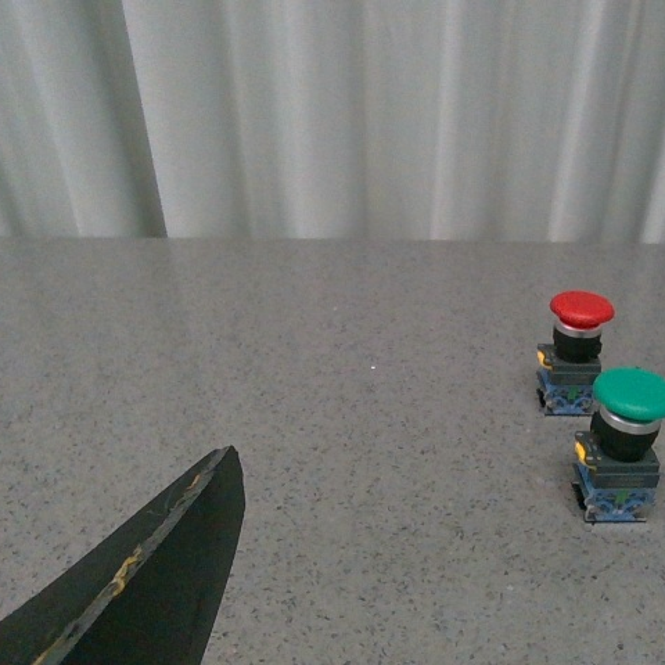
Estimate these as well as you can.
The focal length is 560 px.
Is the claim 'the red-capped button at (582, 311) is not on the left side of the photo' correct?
yes
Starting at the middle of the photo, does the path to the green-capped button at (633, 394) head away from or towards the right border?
towards
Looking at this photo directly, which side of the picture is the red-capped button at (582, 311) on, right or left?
right
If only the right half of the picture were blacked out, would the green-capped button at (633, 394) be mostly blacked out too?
yes
